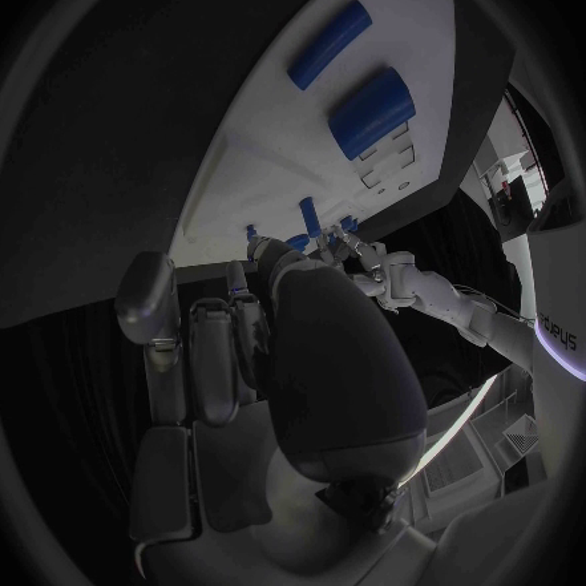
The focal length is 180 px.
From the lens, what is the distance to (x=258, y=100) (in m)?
0.082

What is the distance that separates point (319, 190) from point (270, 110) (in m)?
0.106

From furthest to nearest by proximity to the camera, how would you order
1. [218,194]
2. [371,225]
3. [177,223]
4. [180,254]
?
[371,225], [180,254], [177,223], [218,194]

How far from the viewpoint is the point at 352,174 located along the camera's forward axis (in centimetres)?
19.9

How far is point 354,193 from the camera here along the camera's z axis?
245mm

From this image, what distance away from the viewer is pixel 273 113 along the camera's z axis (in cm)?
9.4

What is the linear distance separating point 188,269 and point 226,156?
226mm

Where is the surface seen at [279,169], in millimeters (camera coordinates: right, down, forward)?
(-10, -83, 135)

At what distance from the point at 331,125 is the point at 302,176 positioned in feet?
0.183

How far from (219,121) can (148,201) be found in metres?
0.086

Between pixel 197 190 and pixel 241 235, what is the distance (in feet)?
0.296

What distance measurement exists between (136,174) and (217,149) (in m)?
0.065

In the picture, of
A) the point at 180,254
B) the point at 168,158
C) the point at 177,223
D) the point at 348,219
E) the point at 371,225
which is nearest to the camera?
the point at 168,158

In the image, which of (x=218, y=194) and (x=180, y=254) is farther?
(x=180, y=254)

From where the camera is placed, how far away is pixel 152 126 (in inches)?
2.73

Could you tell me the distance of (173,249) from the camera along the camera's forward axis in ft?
0.648

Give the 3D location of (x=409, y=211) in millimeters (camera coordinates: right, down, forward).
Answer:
(364, -200, 467)

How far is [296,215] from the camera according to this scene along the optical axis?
0.751ft

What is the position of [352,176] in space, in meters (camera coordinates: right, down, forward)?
(0.077, -0.118, 0.202)

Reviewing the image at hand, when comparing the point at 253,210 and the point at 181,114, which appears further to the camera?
the point at 253,210

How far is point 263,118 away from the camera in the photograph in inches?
3.79

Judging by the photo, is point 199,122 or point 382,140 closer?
point 199,122

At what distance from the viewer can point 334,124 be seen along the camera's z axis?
0.101m
